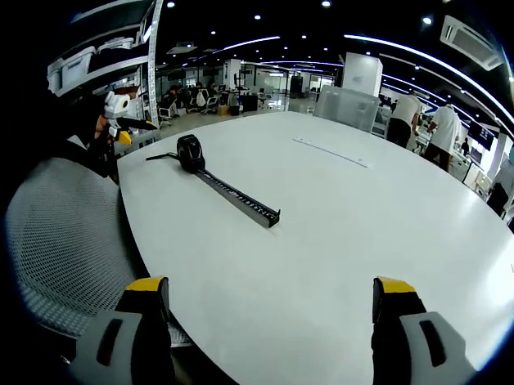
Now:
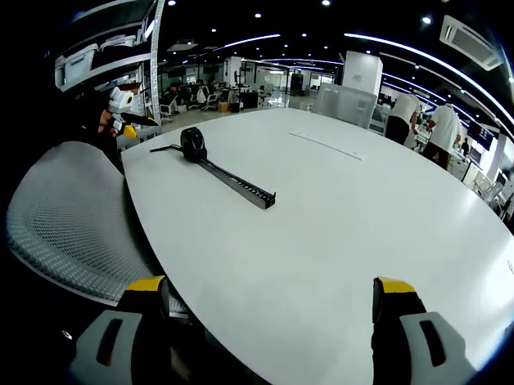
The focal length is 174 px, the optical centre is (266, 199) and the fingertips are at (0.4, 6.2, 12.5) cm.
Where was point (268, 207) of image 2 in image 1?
[272, 226]
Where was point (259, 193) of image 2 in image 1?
[262, 210]
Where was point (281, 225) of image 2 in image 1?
[284, 244]
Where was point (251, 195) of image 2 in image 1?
[253, 212]
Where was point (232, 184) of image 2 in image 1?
[232, 198]
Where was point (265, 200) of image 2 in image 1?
[268, 218]
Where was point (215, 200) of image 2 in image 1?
[214, 217]
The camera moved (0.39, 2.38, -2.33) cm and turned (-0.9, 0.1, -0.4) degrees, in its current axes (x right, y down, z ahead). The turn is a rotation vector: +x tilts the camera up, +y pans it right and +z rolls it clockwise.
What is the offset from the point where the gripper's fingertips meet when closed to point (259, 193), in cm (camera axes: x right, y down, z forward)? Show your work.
Same point in image 1: (262, 210)
Lens distortion: small
Corrected for the turn = (262, 210) rotated by (0.9, -0.1, 0.4) degrees = (262, 207)
Shift in y = 207 - 193 = 14 px
Pixels from centre = 207 - 199 = 8 px
Depth = (focal length * move down - pixels from centre * move ahead) / shift = (174 * 2.38 - 8 * (-2.33)) / 14 = (414.12 - (-18.64)) / 14 = 432.76 / 14 = 30.9 cm
Right of the camera ~ -1.1 cm
Down from the camera ~ -1.0 cm
Offset = (right, down, depth) - fingertips = (-1.1, -1.0, 30.9) - (0.4, 6.2, 12.5) = (-1.5, -7.2, 18.4) cm
Between the fingers? no
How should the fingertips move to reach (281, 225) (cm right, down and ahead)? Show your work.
Same point in image 1: (284, 244)
Lens distortion: too large to triangulate
Depth ~ 27.6 cm
Right of the camera = (x - centre x) * depth / focal length = (281 - 266) * 27.6 / 174 = 2.4 cm
Down from the camera = (y - centre y) * depth / focal length = (225 - 199) * 27.6 / 174 = 4.1 cm
Offset = (right, down, depth) - fingertips = (2.4, 4.1, 27.6) - (0.4, 6.2, 12.5) = (2.0, -2.1, 15.1) cm
Between the fingers? no
